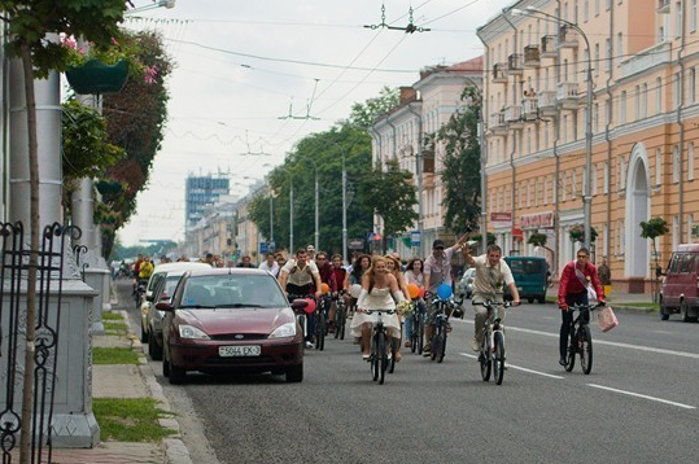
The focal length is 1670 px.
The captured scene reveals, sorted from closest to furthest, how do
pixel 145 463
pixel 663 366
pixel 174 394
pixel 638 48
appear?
1. pixel 145 463
2. pixel 174 394
3. pixel 663 366
4. pixel 638 48

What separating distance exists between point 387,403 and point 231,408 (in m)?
1.55

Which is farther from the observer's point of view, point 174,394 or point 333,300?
point 333,300

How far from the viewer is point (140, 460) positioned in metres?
11.1

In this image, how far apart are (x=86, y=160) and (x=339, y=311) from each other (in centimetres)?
1415

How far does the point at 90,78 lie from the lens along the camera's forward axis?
1316 cm

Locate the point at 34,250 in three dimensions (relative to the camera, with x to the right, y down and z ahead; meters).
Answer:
(-1.37, 0.08, 7.24)

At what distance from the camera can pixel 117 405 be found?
1508 centimetres

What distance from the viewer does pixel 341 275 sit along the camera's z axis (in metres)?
32.6

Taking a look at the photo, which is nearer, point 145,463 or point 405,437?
point 145,463

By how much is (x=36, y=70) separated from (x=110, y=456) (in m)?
4.03

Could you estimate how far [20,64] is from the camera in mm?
8699

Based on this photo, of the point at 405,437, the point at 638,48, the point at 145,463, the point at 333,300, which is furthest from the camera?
the point at 638,48

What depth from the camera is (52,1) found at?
732 centimetres

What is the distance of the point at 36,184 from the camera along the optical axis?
720cm

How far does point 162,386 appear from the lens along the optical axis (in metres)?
19.6

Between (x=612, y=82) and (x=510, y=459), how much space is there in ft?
223

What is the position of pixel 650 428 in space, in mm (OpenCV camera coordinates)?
(2474, 1615, 13654)

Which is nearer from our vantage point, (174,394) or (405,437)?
(405,437)

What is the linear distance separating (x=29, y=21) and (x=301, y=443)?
6321 mm

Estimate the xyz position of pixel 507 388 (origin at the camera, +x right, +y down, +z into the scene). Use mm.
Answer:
(1774, 1752, 18634)

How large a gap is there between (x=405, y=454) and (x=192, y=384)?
8.37 m

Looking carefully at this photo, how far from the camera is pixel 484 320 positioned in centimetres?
2085
